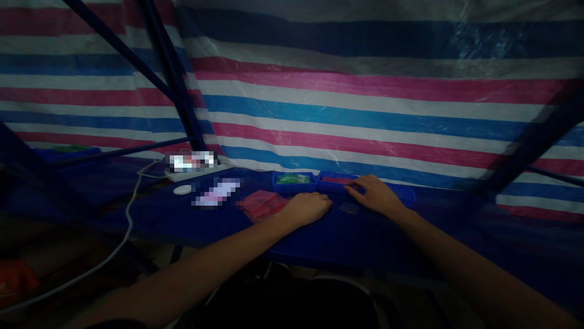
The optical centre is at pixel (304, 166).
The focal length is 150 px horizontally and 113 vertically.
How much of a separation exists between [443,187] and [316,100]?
64.8 centimetres

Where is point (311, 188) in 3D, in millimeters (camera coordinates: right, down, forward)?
(23, 97, 483)

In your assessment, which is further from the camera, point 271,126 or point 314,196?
point 271,126

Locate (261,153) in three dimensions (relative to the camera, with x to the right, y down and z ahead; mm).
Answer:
(-192, -75, 657)

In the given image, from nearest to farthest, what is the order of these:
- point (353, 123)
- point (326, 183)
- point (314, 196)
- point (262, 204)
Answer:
1. point (314, 196)
2. point (262, 204)
3. point (326, 183)
4. point (353, 123)

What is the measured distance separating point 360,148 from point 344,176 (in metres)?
0.168

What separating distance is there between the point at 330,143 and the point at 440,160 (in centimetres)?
42.5

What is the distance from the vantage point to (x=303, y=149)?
23.90 inches

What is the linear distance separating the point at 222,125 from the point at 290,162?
35.4 cm

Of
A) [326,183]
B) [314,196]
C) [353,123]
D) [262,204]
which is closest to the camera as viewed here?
[314,196]

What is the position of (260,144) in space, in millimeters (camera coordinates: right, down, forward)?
(-183, -120, 623)

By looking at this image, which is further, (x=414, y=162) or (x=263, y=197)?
(x=414, y=162)

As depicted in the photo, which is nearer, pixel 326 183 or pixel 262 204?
pixel 262 204

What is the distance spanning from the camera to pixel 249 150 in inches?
26.30

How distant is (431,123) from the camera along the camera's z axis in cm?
52.0

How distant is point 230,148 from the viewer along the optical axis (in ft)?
2.265

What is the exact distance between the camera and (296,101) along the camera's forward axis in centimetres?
52.9

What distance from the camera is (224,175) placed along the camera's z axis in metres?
0.666

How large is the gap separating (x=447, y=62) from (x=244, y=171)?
31.77 inches

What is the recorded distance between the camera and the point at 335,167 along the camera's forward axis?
0.618 metres

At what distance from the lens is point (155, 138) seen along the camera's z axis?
68.2cm

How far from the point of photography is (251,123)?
0.572 metres

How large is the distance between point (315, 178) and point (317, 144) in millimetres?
193
